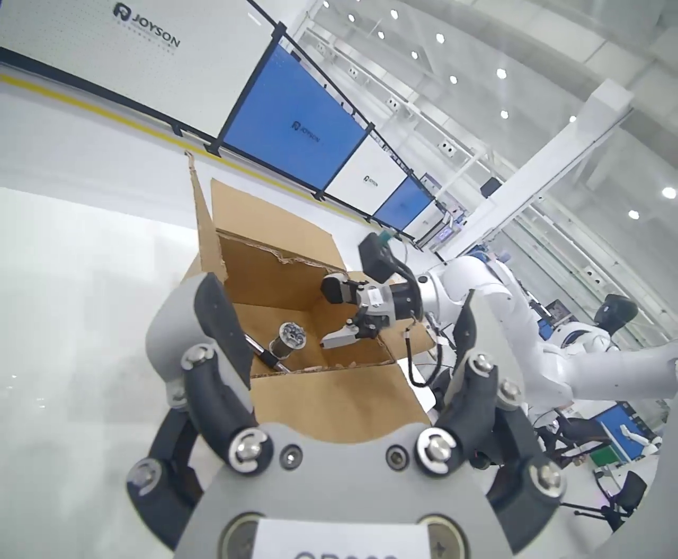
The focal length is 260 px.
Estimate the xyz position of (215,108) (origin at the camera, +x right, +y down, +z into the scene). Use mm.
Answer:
(-1057, -1393, 1983)

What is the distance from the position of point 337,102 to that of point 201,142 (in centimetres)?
137.6

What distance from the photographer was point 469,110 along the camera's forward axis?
7631 mm

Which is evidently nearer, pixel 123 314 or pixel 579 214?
pixel 123 314

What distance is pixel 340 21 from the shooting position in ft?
20.91

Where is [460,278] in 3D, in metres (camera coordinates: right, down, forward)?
(0.169, -0.001, 0.367)

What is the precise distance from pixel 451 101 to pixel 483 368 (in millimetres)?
10072

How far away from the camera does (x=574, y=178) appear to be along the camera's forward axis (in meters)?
7.70

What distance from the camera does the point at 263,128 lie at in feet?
7.63

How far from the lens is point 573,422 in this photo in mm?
2159

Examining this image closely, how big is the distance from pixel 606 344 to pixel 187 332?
2.14 metres

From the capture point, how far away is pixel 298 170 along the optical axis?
2.92 metres

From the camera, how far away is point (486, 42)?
6.75 metres

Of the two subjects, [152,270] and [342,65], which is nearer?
[152,270]

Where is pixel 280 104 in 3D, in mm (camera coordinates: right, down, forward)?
(-585, -1593, 2232)

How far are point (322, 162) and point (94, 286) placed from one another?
3024 mm

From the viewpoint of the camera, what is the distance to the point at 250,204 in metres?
0.47

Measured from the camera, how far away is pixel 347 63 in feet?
21.27

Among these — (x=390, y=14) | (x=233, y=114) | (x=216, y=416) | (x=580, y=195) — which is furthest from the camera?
(x=580, y=195)

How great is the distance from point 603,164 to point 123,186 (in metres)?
10.75

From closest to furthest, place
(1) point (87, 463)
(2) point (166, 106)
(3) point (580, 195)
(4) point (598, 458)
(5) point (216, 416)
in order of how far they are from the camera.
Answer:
(5) point (216, 416), (1) point (87, 463), (2) point (166, 106), (4) point (598, 458), (3) point (580, 195)

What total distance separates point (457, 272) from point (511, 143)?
30.876ft

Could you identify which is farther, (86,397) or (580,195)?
(580,195)
